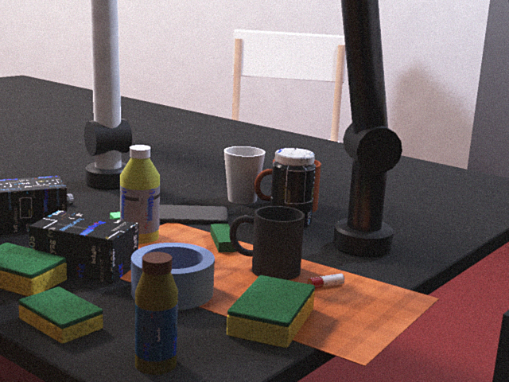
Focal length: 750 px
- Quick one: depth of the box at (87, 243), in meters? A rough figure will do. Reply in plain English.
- About 0.97 m.
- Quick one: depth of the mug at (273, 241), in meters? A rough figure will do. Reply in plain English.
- About 1.00 m.
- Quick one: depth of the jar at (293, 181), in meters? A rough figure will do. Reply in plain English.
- About 1.19 m.
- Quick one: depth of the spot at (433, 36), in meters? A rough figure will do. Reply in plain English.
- About 3.83 m.
